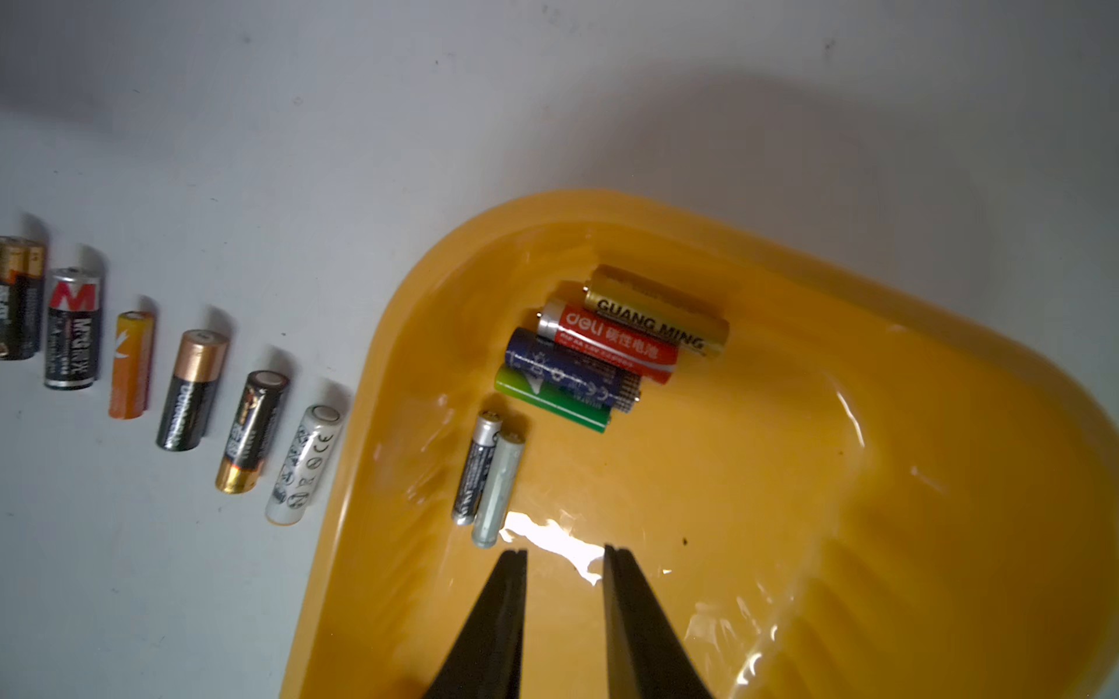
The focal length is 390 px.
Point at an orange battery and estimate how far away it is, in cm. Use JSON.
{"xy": [134, 324], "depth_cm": 15.9}
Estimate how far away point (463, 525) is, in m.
0.155
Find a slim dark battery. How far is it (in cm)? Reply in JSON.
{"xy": [266, 384], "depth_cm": 15.5}
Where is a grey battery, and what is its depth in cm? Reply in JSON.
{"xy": [487, 426], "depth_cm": 14.5}
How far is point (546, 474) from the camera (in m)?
0.151
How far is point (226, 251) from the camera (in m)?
0.155
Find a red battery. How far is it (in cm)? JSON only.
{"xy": [573, 326], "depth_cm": 13.3}
